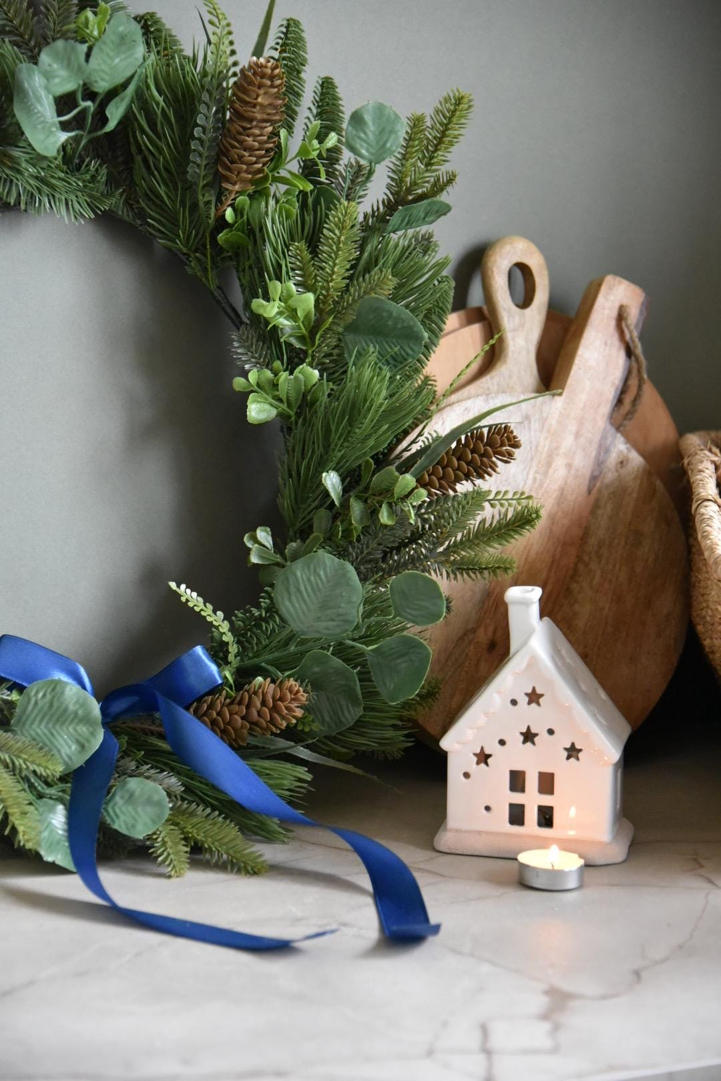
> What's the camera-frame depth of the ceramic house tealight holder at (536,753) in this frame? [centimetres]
about 91.0 centimetres
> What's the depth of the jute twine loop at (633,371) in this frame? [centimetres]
about 113.9 centimetres
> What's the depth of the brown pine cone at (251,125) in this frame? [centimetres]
about 91.7 centimetres
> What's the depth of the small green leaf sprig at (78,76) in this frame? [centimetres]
about 89.2 centimetres
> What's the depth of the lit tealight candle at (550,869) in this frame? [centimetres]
about 85.8 centimetres
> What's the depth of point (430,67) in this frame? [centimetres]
about 110.9 centimetres
